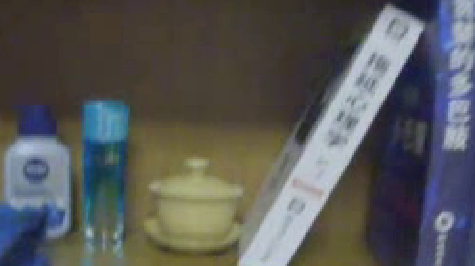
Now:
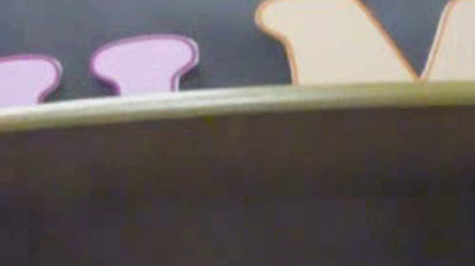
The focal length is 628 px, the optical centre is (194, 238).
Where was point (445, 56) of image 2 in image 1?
out of view
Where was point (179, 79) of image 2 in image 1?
out of view
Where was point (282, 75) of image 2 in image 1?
out of view
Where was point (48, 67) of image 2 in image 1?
out of view
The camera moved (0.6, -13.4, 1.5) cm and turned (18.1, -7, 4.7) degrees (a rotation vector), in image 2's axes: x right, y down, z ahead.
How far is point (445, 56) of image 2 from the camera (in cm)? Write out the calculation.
Match in image 1: out of view, so can't triangulate
Depth by eye ≈ 68.7 cm
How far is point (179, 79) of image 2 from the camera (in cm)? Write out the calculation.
Match in image 1: out of view, so can't triangulate
Depth by eye ≈ 71.7 cm
